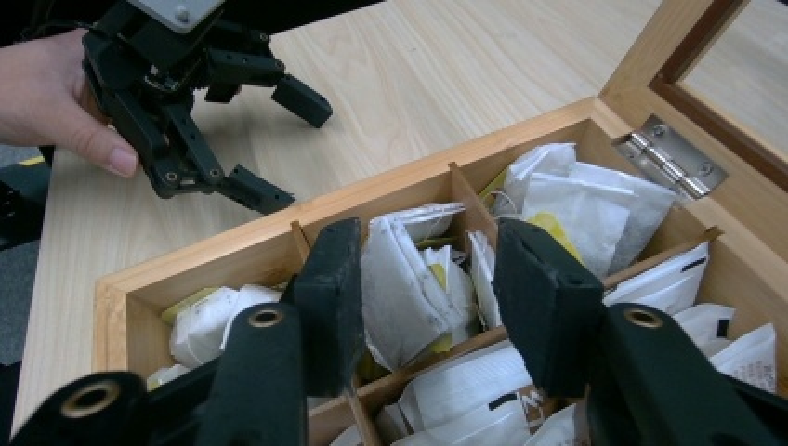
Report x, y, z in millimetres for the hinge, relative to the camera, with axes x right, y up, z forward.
(112, 25, 163)

